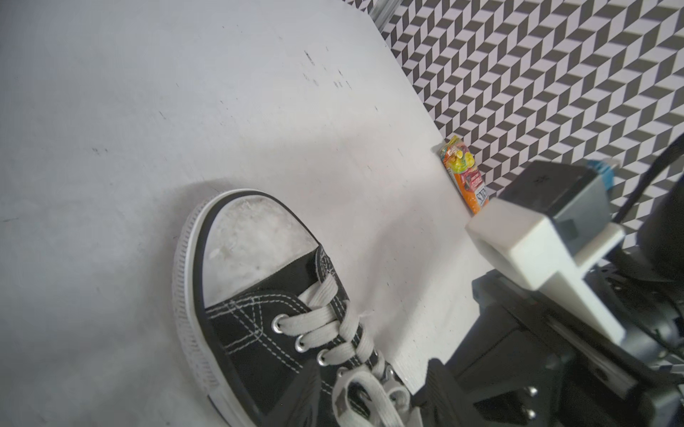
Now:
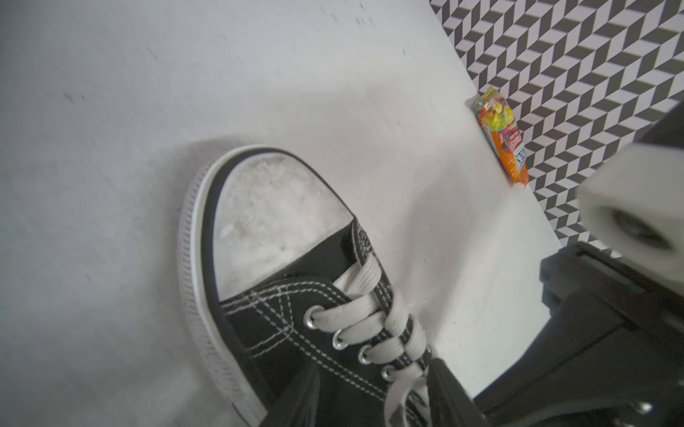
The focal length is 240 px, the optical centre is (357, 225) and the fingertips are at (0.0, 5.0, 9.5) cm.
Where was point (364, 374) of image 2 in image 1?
[321, 375]
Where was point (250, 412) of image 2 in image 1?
[222, 400]
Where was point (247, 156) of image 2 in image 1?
[234, 198]
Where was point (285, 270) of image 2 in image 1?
[258, 285]
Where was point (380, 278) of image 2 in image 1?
[336, 293]
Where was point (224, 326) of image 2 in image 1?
[207, 328]
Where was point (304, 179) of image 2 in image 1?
[279, 215]
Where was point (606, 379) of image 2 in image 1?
[504, 367]
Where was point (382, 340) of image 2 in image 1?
[337, 344]
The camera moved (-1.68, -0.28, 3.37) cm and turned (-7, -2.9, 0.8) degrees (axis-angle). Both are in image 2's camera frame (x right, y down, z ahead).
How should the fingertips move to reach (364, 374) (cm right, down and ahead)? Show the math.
Same point in image 1: (321, 375)
Lens distortion: small
Without the rotation = (321, 375) rotated by (7, 2.9, -0.8) degrees = (337, 337)
Disparity in y = 337 - 374 = -37 px
Pixels from centre = 337 - 225 = 112 px
Depth = (focal length × move down - pixels from centre × move ahead) / disparity = (240 × (-0.28) - 112 × 3.37) / (-37) = (-67.2 - 377.44) / (-37) = -444.64 / (-37) = 12.0 cm
Right of the camera ≈ 0.3 cm
Down from the camera ≈ 7.0 cm
From the fingertips = (right, down, depth) - fingertips = (0.3, 7.0, 12.0) - (0.0, 5.0, 9.5) = (0.3, 2.0, 2.5) cm
Is that point where the fingertips would close? no
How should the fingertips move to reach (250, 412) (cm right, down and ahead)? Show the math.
Same point in image 1: (222, 400)
Lens distortion: small
Without the rotation = (222, 400) rotated by (7, 2.9, -0.8) degrees = (249, 357)
Disparity in y = 357 - 412 = -55 px
Pixels from centre = 357 - 225 = 132 px
Depth = (focal length × move down - pixels from centre × move ahead) / disparity = (240 × (-0.28) - 132 × 3.37) / (-55) = (-67.2 - 444.84) / (-55) = -512.04 / (-55) = 9.3 cm
Right of the camera ≈ -4.2 cm
Down from the camera ≈ 6.8 cm
From the fingertips = (right, down, depth) - fingertips = (-4.2, 6.8, 9.3) - (0.0, 5.0, 9.5) = (-4.2, 1.8, -0.2) cm
Is that point where the fingertips would close? maybe
